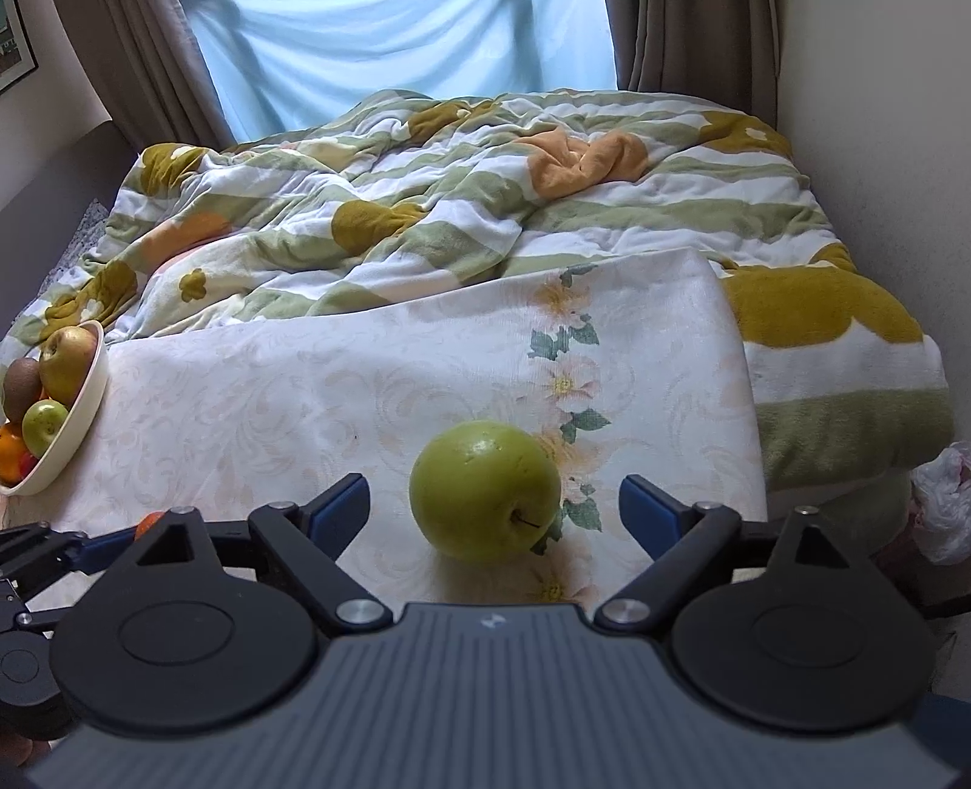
1. Teleop here, how wide is the green apple at (483, 491) so I can set the jaws?
Roughly 54 millimetres.
2. what depth is the green apple at (483, 491) at
Roughly 142 millimetres.
